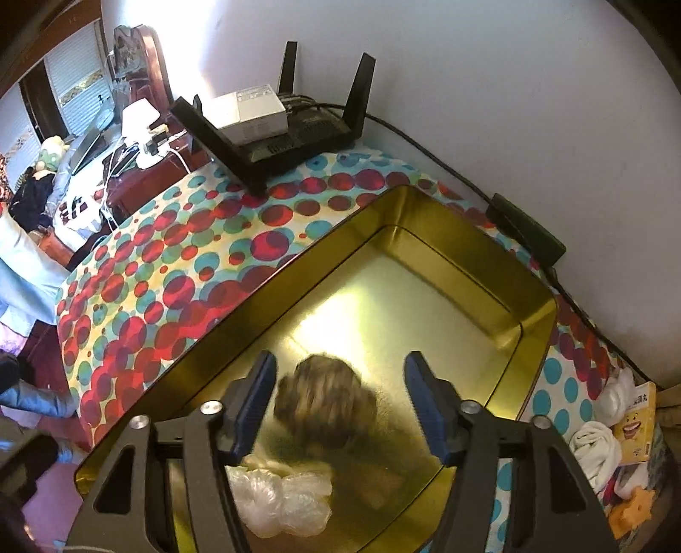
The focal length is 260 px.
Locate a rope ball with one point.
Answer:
[325, 402]

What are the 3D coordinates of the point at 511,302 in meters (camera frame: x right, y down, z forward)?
(0.137, 0.010, 0.177)

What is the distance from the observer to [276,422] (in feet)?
0.484

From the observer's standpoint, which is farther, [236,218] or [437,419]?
[236,218]

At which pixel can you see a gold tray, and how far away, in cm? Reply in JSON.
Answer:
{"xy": [489, 250], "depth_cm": 16.6}

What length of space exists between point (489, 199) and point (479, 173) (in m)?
0.030

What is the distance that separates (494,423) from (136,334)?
0.244 meters

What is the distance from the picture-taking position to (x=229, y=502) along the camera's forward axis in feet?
0.138

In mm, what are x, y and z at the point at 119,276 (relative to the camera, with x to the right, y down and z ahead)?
(-223, -13, 196)

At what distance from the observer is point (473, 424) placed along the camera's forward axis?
61 mm

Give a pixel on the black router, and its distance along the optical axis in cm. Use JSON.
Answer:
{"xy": [293, 140], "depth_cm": 24.5}

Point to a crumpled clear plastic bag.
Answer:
(283, 499)

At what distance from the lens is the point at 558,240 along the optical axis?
0.660 ft

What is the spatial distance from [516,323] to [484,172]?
0.159 metres

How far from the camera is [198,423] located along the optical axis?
0.064 meters

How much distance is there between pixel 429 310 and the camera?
0.187 metres

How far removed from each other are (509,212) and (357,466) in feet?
0.889

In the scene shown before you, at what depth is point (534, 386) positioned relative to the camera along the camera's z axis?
0.111 metres

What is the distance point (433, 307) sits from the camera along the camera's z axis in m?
0.189

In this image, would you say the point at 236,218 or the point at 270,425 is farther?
the point at 236,218
